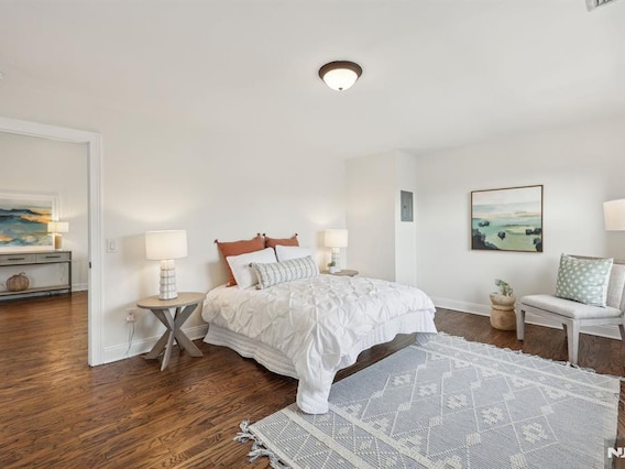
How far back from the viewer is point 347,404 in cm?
217

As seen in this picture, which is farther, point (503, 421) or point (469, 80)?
point (469, 80)

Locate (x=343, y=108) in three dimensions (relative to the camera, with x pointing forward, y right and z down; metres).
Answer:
(3.25, 0.33, -1.31)

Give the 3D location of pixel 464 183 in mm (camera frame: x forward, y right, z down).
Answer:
(4550, 2252, -754)

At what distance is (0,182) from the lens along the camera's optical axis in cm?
582

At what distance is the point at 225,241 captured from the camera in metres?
3.90

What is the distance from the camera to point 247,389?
2.45 meters

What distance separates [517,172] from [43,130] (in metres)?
5.17

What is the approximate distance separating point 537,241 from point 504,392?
2.43m

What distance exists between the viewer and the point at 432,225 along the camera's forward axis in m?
4.92

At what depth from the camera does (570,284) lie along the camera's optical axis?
3120 mm

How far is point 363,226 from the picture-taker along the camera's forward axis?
16.9 feet

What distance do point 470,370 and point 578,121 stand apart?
10.3 ft

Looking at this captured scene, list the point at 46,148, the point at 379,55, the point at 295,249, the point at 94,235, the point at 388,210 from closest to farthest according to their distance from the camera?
the point at 379,55, the point at 94,235, the point at 295,249, the point at 388,210, the point at 46,148

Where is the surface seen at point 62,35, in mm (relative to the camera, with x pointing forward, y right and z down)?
(2072, -1608, -1278)

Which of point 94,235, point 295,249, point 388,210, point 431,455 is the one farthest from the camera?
point 388,210

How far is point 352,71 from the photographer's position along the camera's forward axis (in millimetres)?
2359

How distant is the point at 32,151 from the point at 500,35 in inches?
301

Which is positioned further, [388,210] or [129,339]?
[388,210]

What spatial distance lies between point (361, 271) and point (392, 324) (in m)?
2.41

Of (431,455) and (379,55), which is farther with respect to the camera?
(379,55)

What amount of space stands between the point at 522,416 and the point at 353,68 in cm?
266

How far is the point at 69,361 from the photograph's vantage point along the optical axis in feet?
10.1
